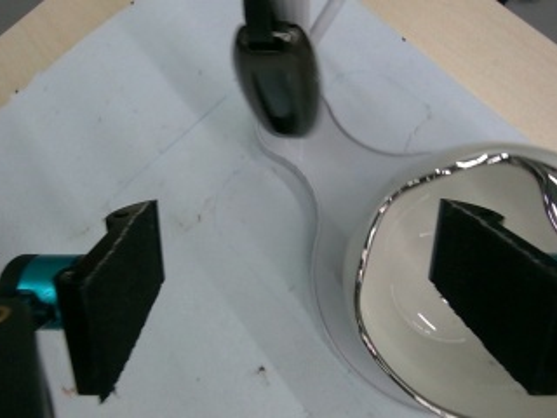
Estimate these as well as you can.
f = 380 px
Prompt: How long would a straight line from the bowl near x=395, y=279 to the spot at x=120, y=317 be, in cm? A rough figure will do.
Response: 20

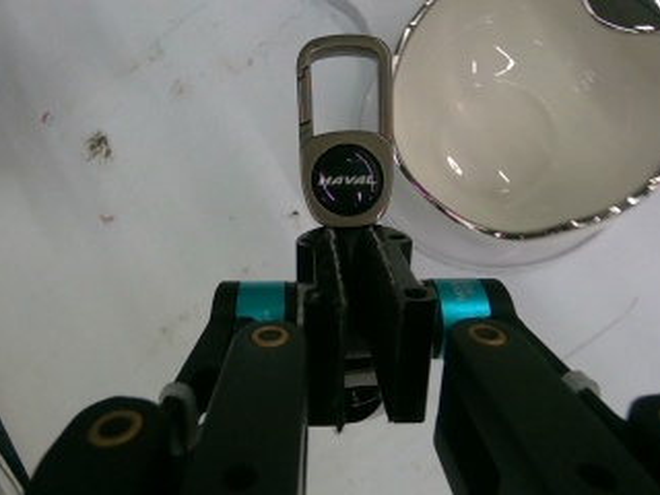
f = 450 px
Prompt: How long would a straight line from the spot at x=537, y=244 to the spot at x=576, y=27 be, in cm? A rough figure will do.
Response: 11

